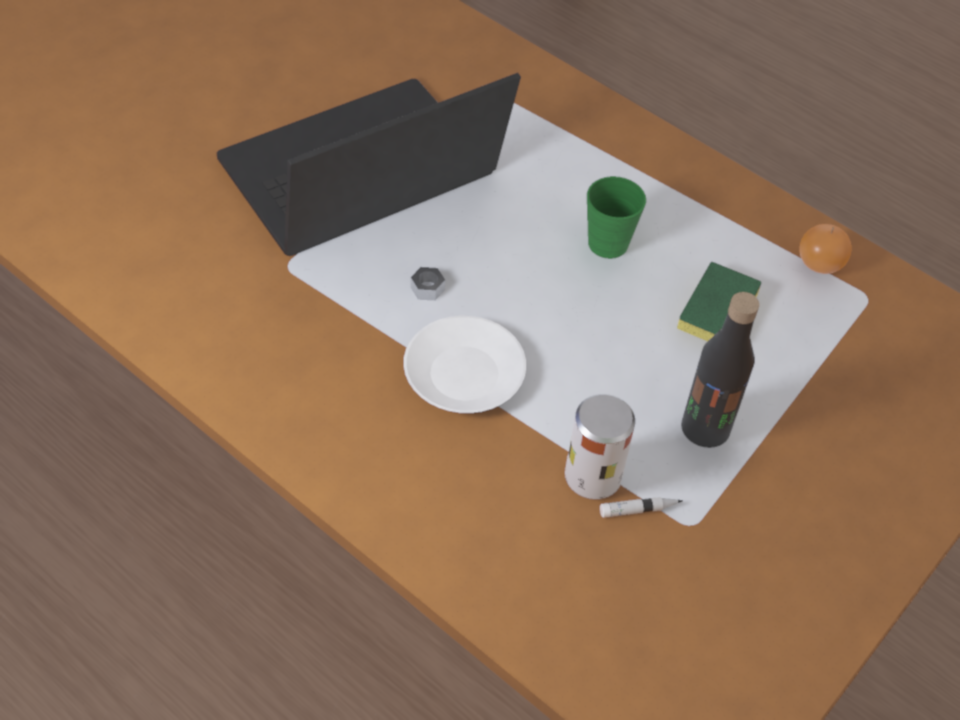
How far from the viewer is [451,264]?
5.651 ft

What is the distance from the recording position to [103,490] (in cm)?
254.3

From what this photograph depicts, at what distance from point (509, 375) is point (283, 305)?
0.305 meters

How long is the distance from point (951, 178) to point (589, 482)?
2.067m

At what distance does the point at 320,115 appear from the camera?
6.127 ft

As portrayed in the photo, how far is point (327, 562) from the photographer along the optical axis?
2.470 m

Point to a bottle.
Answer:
(722, 376)

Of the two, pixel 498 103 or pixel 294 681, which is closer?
pixel 498 103

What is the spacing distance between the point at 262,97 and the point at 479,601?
0.858 m

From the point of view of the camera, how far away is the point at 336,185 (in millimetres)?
1629

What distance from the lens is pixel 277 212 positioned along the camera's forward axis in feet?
5.737

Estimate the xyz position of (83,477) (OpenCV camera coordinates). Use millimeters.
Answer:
(-770, 228, 2559)

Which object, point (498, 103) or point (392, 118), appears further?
point (392, 118)

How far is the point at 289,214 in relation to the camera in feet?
5.336

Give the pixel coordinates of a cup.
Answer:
[616,204]

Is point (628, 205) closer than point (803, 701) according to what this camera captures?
No

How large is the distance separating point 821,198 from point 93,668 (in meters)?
1.930

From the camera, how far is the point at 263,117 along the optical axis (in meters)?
1.878

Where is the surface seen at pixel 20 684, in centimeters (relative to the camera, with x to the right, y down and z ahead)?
(-80.1, 56.6, 229.6)
